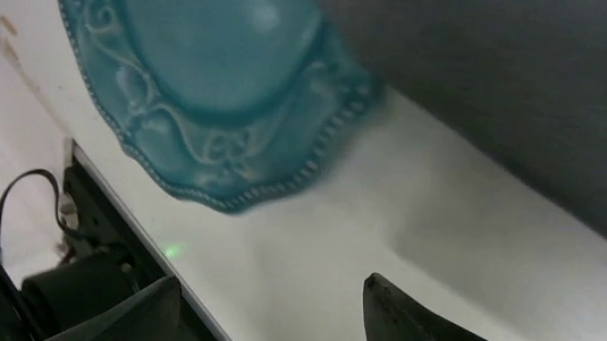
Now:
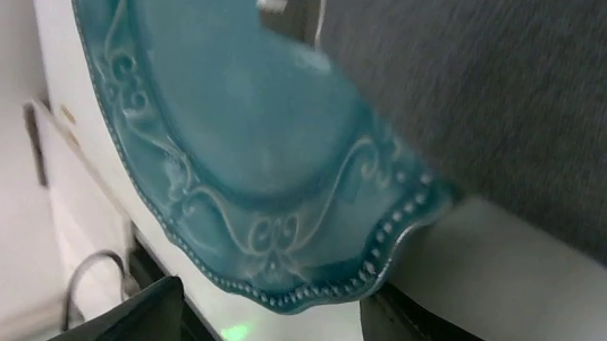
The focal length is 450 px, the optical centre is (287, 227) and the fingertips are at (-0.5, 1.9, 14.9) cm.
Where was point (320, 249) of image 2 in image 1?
[270, 155]
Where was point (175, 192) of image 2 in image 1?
[135, 107]
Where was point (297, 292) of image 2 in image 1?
[247, 193]
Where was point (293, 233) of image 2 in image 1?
[247, 144]
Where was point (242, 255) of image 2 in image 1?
[196, 164]
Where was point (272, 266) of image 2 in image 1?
[225, 173]
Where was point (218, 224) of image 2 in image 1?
[175, 138]
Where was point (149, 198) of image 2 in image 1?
[107, 112]
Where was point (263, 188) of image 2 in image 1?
[223, 106]
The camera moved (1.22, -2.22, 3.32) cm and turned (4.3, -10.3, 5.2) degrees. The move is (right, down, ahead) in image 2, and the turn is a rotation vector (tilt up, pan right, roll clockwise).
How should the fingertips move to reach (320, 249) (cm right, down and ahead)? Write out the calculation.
Same point in image 1: (270, 155)
Lens distortion: small
Without the rotation = (270, 155) rotated by (-4.3, 10.3, -5.2) degrees = (346, 187)
Parallax in y = 187 - 249 = -62 px
Pixels from centre = 187 - 227 = -40 px
Depth = (focal length * move down - pixels from centre * move ahead) / parallax = (450 * (-2.22) - (-40) * 3.32) / (-62) = (-999 - (-132.8)) / (-62) = -866.2 / (-62) = 14.0 cm
Right of the camera = (x - centre x) * depth / focal length = (320 - 287) * 14.0 / 450 = 1.0 cm
Down from the camera = (y - centre y) * depth / focal length = (249 - 227) * 14.0 / 450 = 0.7 cm
From the fingertips = (right, down, depth) - fingertips = (1.0, 0.7, 14.0) - (-0.5, 1.9, 14.9) = (1.5, -1.2, -0.9) cm
Between the fingers? maybe
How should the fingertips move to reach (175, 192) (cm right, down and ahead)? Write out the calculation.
Same point in image 1: (135, 107)
Lens distortion: small
Without the rotation = (135, 107) rotated by (-4.3, 10.3, -5.2) degrees = (214, 157)
Parallax in x = 214 - 175 = 39 px
Pixels from centre = 214 - 287 = -73 px
Depth = (focal length * move right - pixels from centre * move ahead) / parallax = (450 * 1.22 - (-73) * 3.32) / 39 = (549 - (-242.36)) / 39 = 791.36 / 39 = 20.3 cm
Right of the camera = (x - centre x) * depth / focal length = (175 - 287) * 20.3 / 450 = -5.1 cm
Down from the camera = (y - centre y) * depth / focal length = (192 - 227) * 20.3 / 450 = -1.6 cm
From the fingertips = (right, down, depth) - fingertips = (-5.1, -1.6, 20.3) - (-0.5, 1.9, 14.9) = (-4.6, -3.5, 5.4) cm
Between the fingers? no
